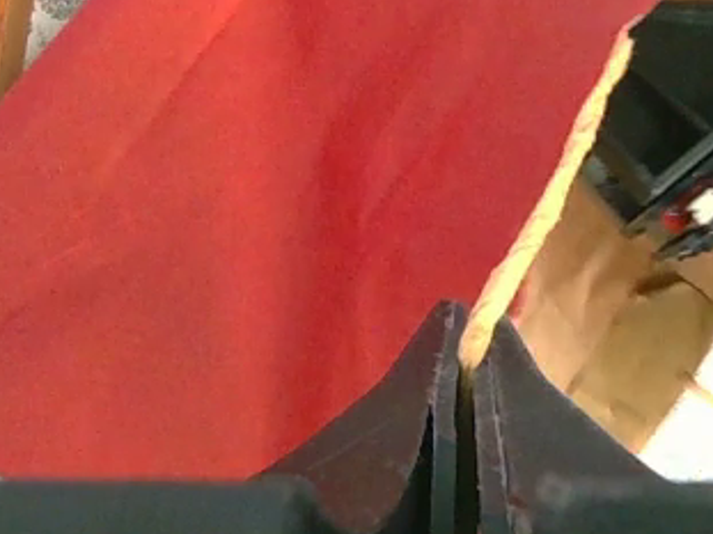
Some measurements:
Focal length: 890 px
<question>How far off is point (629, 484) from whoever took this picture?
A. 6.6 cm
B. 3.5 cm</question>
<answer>B.</answer>
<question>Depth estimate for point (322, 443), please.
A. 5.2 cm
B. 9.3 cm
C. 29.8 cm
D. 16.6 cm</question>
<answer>B.</answer>
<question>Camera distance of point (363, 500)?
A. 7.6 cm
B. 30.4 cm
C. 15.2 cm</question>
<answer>A.</answer>
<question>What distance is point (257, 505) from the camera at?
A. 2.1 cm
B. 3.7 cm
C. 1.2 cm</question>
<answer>B.</answer>
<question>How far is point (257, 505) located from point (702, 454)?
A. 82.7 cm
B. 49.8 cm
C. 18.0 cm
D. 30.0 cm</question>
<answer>B.</answer>
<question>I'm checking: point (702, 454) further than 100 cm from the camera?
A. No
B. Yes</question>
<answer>A.</answer>
